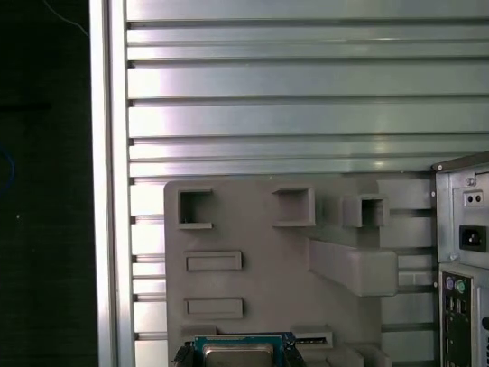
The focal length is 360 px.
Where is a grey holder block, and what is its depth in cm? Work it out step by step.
Location: (366, 270)
Endpoints: (350, 290), (356, 248)
Apparent size = √((356 − 350)² + (290 − 248)²) = 42 px
Real size ≈ 2.7 cm
Distance = focal length × real size ÷ apparent size = 360 × 2.7 ÷ 42 = 23.1 cm
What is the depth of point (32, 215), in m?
1.200
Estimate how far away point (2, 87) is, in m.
1.194
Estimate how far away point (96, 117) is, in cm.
36.1
